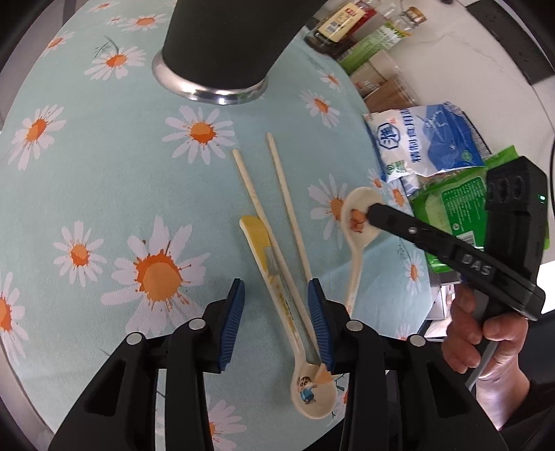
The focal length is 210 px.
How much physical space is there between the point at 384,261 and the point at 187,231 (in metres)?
0.196

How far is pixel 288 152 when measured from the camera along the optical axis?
0.175m

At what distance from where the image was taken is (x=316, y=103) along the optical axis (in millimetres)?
217

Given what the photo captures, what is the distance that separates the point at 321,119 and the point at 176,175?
0.171 m

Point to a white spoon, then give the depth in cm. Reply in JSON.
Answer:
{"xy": [357, 222], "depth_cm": 16.2}

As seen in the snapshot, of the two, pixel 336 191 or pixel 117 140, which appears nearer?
pixel 117 140

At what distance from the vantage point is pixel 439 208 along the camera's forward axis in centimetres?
25.0

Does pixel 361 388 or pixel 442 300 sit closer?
pixel 361 388

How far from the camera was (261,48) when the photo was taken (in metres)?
0.114

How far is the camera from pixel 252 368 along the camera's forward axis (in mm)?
118

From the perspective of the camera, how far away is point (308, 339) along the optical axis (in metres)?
0.142

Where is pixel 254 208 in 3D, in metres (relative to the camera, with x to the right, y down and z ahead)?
(-0.017, -0.016, 0.146)

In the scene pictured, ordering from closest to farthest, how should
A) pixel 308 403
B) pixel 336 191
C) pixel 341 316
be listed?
pixel 341 316 < pixel 308 403 < pixel 336 191

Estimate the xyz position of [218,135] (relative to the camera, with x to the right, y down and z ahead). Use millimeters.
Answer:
(-45, -72, 144)

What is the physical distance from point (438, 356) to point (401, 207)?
251mm

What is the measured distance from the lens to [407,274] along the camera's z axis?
234 millimetres

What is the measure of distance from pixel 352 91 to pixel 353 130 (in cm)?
10.7

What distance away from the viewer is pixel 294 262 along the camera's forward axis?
152 mm
